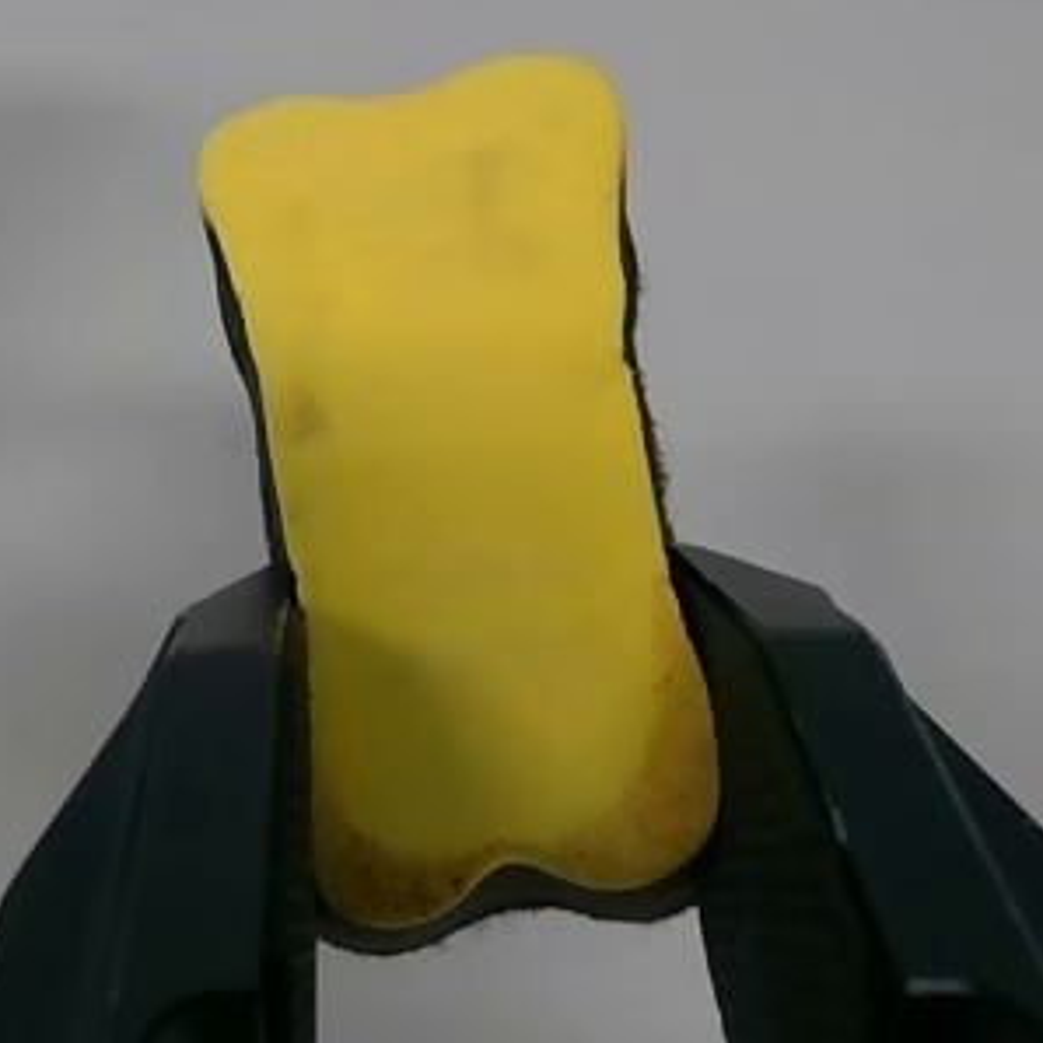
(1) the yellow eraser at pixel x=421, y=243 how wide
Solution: Width-wise, the yellow eraser at pixel x=421, y=243 comes in at 2.6 centimeters.
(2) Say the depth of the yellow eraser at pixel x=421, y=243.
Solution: The depth of the yellow eraser at pixel x=421, y=243 is 10.2 centimeters.
